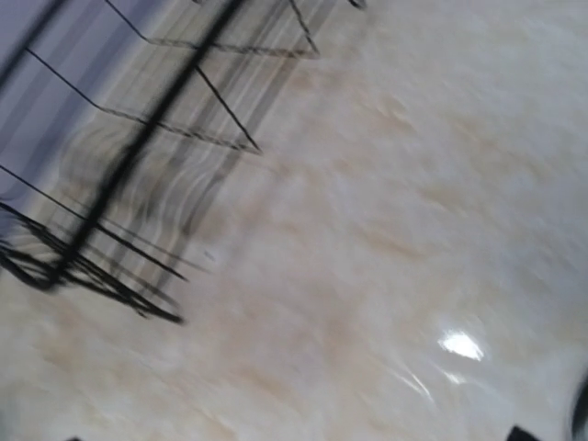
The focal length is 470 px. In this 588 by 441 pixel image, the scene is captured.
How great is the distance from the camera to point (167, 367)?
39.8 cm

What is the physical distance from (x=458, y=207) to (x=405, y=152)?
70 mm

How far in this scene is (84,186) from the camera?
0.563m

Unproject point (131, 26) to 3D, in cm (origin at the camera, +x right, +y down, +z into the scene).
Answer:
(-24.8, -30.6, 68.4)

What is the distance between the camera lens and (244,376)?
0.364m

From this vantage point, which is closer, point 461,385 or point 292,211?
point 461,385

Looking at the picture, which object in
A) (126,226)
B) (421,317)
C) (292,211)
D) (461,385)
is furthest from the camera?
(126,226)

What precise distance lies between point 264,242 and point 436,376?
0.610 ft

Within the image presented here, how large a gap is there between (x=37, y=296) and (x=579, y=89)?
23.76 inches

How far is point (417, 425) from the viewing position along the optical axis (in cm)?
29.5

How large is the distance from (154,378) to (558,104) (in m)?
0.419

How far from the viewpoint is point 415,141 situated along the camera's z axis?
0.391 metres

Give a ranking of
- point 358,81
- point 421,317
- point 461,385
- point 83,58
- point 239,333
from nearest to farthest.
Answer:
point 461,385, point 421,317, point 239,333, point 358,81, point 83,58

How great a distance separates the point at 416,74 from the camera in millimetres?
421

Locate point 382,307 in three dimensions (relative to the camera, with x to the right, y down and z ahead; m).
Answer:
(0.069, 0.064, 0.342)

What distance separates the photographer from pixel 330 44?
487 mm

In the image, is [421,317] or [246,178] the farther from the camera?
[246,178]

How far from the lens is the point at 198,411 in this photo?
1.204 feet

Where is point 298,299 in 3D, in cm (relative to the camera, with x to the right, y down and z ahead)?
(0.7, 6.3, 37.4)

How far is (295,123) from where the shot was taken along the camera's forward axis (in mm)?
457

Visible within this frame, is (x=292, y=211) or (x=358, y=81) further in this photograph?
(x=358, y=81)

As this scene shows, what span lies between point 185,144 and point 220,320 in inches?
8.41
